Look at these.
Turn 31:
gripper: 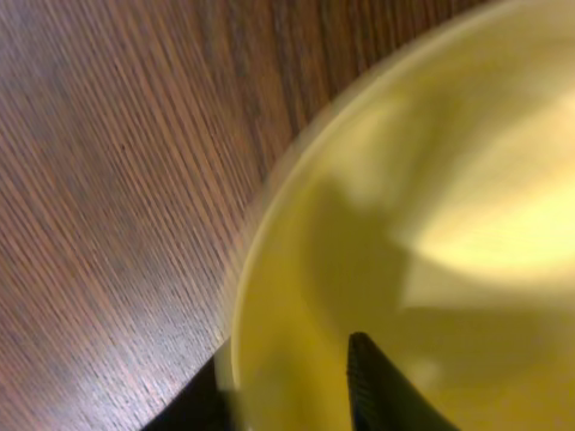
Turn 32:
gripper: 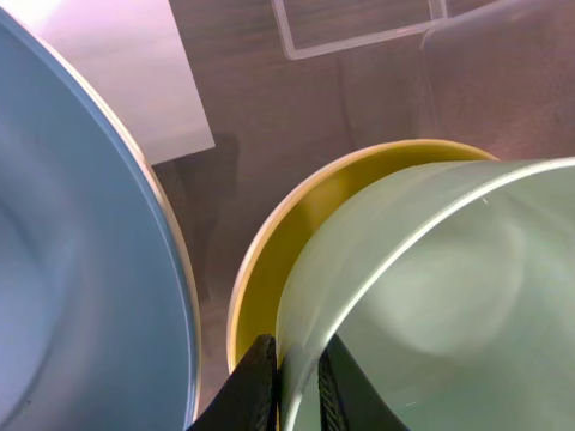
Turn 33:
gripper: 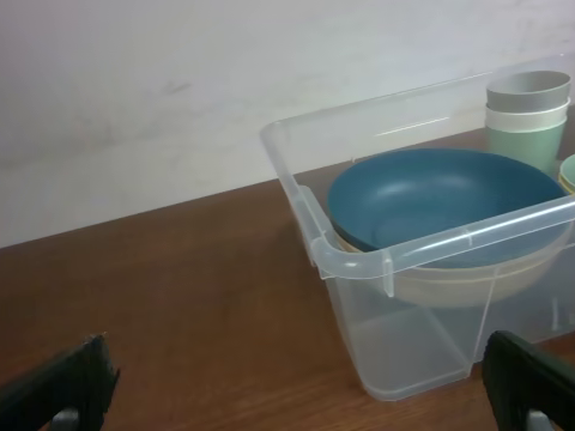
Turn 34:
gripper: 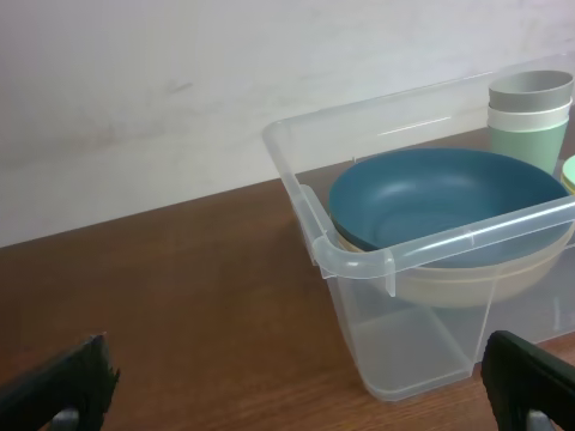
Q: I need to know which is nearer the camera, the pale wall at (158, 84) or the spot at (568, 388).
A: spot at (568, 388)
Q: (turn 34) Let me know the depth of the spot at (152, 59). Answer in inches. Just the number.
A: 21.0
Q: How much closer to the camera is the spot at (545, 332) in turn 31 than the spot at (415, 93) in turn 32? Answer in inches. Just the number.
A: 2.3
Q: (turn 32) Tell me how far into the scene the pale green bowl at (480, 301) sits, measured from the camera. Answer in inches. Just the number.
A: 5.5
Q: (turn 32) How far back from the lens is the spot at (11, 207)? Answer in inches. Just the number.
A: 4.8
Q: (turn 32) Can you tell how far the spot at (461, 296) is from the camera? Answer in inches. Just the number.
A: 5.5
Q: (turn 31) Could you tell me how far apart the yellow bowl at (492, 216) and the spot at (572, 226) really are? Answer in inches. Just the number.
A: 0.9
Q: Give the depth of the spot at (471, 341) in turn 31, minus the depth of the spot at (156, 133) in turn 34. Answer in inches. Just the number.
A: -18.1
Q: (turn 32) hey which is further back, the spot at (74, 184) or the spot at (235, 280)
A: spot at (235, 280)
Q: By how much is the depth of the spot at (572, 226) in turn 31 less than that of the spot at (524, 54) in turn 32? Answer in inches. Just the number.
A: 3.1
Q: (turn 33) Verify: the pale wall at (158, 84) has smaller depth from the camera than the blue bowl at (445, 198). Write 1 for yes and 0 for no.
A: 0
